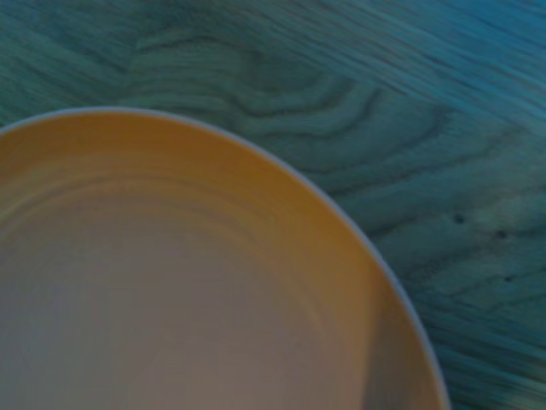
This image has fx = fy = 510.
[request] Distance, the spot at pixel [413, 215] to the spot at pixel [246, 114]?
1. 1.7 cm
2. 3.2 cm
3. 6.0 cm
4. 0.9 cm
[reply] 3. 6.0 cm
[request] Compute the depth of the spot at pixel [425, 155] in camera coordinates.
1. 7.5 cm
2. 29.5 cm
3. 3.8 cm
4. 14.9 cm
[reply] 4. 14.9 cm
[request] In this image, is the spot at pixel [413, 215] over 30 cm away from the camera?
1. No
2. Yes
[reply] 1. No
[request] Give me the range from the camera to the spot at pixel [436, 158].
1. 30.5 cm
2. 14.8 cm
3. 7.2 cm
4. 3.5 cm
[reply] 2. 14.8 cm
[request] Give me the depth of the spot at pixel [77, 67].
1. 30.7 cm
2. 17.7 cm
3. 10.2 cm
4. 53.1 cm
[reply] 2. 17.7 cm
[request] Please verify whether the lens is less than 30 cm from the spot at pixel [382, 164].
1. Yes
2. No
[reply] 1. Yes
